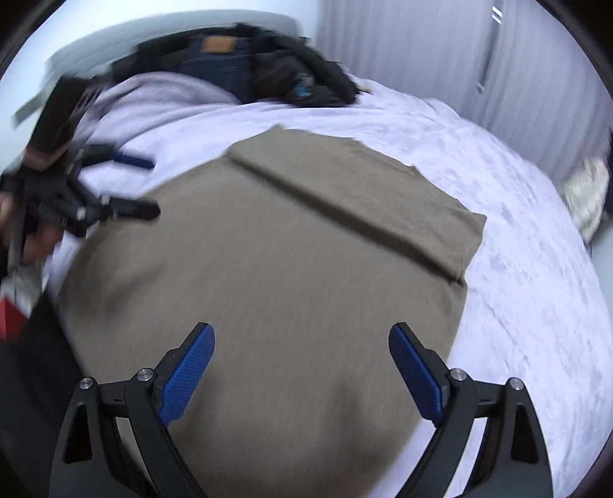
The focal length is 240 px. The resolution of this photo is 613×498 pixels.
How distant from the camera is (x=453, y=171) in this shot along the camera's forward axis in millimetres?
419

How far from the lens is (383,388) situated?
155 mm

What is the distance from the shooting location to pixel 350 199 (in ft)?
0.96

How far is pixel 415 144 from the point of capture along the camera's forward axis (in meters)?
0.48

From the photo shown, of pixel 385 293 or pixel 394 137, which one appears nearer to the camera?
pixel 385 293

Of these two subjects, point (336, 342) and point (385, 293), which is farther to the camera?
point (385, 293)

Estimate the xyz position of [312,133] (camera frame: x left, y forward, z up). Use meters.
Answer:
(-0.027, 0.440, 0.268)

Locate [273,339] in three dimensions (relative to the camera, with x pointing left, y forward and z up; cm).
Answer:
(2.0, 17.9, -6.1)

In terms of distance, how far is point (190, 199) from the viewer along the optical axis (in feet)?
0.93

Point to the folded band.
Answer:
[356, 199]

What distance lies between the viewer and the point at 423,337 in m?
0.18

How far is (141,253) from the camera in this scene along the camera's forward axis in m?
0.22

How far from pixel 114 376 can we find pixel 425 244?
0.34 meters

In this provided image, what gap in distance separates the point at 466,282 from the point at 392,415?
17.2 centimetres

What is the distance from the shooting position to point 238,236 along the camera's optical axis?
0.25m

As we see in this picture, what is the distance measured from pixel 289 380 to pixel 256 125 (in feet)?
1.74

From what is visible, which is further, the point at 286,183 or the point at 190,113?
the point at 190,113

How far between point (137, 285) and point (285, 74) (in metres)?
0.66
